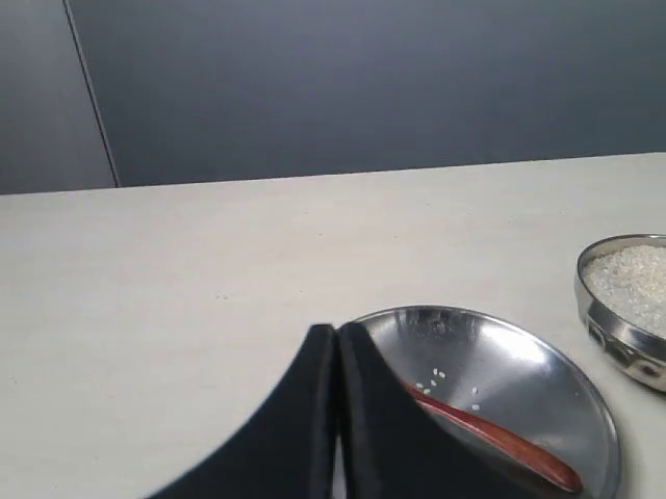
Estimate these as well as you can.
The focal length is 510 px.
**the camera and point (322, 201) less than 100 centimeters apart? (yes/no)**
yes

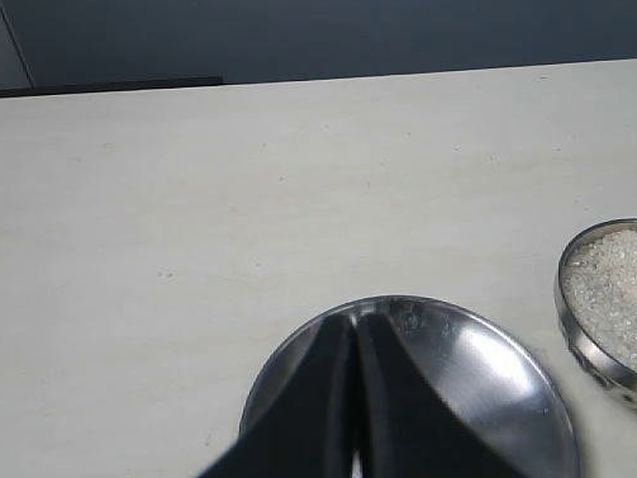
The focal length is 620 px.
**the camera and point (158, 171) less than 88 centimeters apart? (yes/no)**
yes

